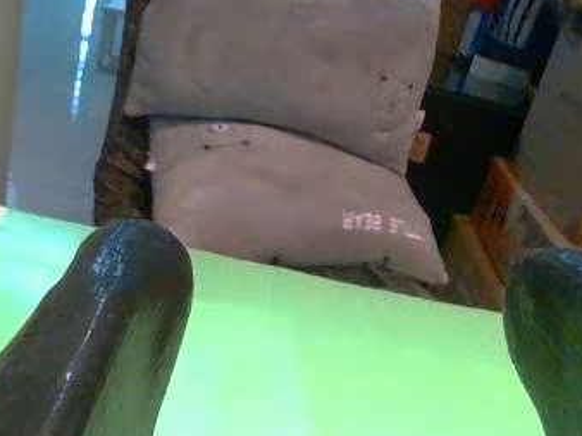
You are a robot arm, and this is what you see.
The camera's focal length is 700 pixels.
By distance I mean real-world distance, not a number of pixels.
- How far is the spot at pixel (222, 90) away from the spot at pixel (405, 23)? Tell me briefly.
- 0.258m
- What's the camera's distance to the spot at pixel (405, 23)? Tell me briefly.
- Around 0.912m.
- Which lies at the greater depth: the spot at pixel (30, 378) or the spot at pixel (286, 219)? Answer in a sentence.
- The spot at pixel (286, 219) is the farther one.
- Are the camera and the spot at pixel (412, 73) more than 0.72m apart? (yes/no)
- yes
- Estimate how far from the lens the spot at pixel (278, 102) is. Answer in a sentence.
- It's roughly 0.872m from the lens.
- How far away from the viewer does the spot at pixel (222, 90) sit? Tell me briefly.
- 0.852m.
